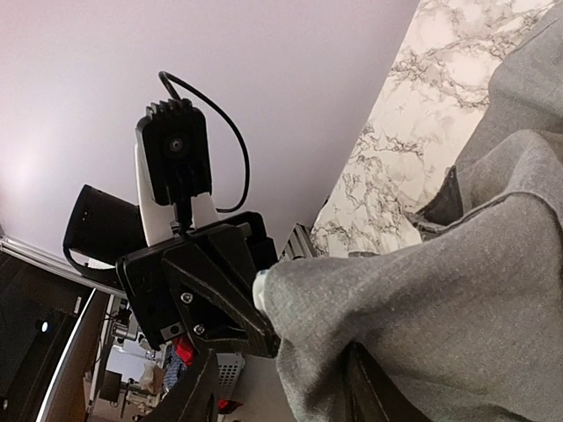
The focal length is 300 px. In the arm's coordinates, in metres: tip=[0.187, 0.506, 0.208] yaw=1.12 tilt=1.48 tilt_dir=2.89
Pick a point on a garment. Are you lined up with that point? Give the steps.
Garment: pixel (456, 312)
Spot straight below the gripper: (287, 363)
Offset right in the picture ~ 0.045 m
Offset up in the picture ~ 0.001 m
Picture right, in the arm's axes = (cos(yaw), sin(yaw)) = (cos(1.12), sin(1.12)) = (0.436, 0.900)
Picture up, in the arm's axes = (-sin(yaw), cos(yaw)) = (-0.900, 0.436)
Move = offset right * picture right + offset up * picture up = 0.045 * (0.436, 0.900) + 0.001 * (-0.900, 0.436) = (0.019, 0.041) m
New position = tip + move = (0.187, 0.506) + (0.019, 0.041) = (0.206, 0.547) m
Length of the move = sqrt(0.019**2 + 0.041**2) = 0.045 m
Lined up (within 0.02 m)? 0.045 >= 0.02, so no
